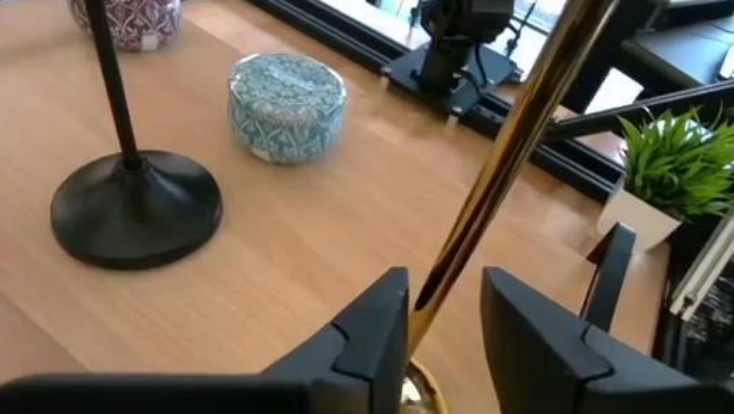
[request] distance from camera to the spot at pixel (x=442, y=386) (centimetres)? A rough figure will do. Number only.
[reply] 19
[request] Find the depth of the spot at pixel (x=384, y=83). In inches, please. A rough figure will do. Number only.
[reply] 24
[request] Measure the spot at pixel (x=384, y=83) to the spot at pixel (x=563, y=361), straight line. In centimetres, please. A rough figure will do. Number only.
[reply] 59
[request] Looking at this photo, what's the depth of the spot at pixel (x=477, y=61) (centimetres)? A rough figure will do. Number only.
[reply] 61
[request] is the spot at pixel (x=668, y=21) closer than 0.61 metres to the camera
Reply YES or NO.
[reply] NO.
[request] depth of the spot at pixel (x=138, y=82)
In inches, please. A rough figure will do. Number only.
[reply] 11
